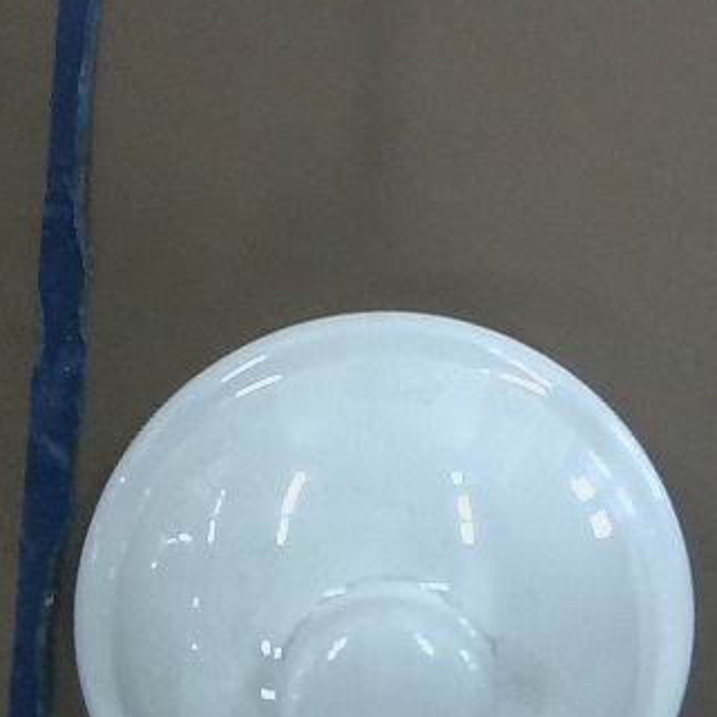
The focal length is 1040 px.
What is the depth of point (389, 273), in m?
0.19
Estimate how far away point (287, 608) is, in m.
0.17
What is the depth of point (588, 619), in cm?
17.8
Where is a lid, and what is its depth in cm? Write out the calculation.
Position in the image: (385, 550)
Endpoints: (85, 542), (682, 542)
Apparent size = 682 − 85 = 597 px
Real size ≈ 10.3 cm
Distance from the camera = focal length × real size / apparent size = 1040 × 10.3 / 597 = 17.9 cm
